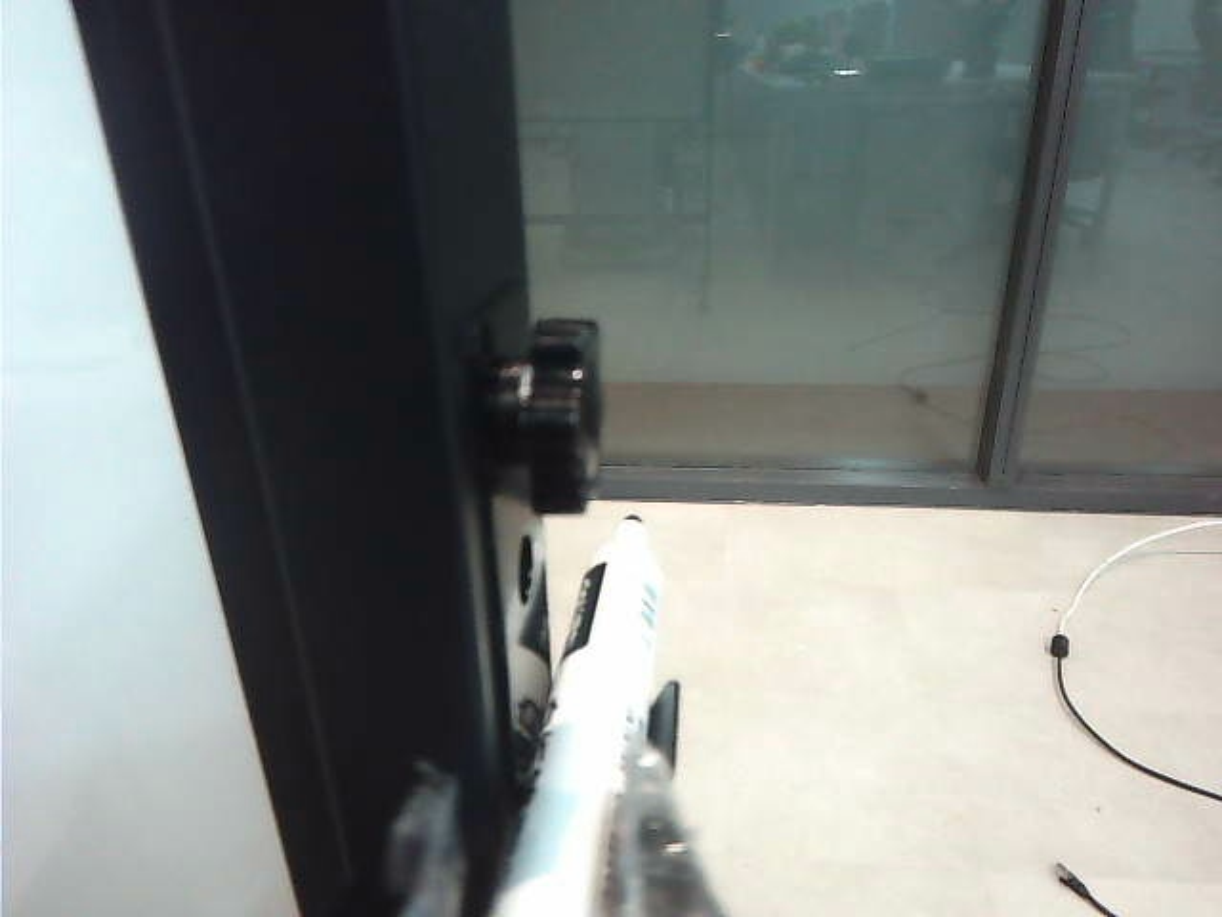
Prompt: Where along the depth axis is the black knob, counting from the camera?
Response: ~9.3 cm

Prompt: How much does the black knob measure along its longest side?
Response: ~2.2 cm

